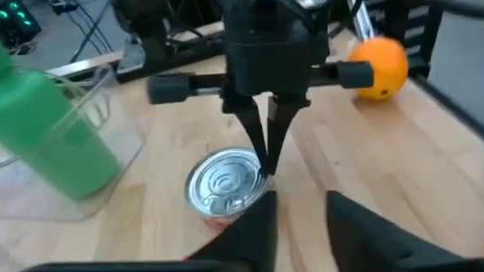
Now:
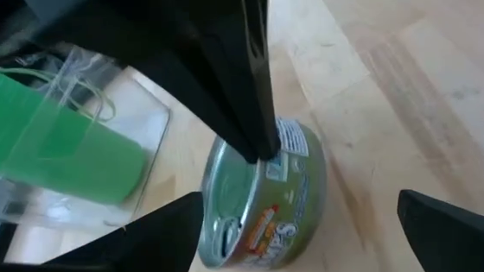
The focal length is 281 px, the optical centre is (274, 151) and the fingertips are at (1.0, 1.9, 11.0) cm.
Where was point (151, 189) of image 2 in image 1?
[120, 191]
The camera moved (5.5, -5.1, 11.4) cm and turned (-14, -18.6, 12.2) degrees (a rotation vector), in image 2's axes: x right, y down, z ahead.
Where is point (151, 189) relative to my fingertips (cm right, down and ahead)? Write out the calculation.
Same point in image 1: (120, 191)
Lens distortion: small
Corrected for the turn = (120, 191) rotated by (14, 18.6, -12.2) degrees = (228, 140)
Parallax in x = 228 − 151 = 77 px
Pixels from centre = 228 − 274 = -46 px
Depth = (focal length × move right − pixels from centre × move ahead) ÷ parallax = (281 × 5.5 − (-46) × 11.4) ÷ 77 = (1545.5 − (-524.4)) ÷ 77 = 2069.9 ÷ 77 = 26.9 cm
Right of the camera = (x − centre x) × depth ÷ focal length = (151 − 274) × 26.9 ÷ 281 = -11.8 cm
Down from the camera = (y − centre y) × depth ÷ focal length = (189 − 151) × 26.9 ÷ 281 = 3.6 cm
Offset = (right, down, depth) − fingertips = (-11.8, 3.6, 26.9) − (1.0, 1.9, 11.0) = (-12.8, 1.7, 15.9) cm
Between the fingers? no
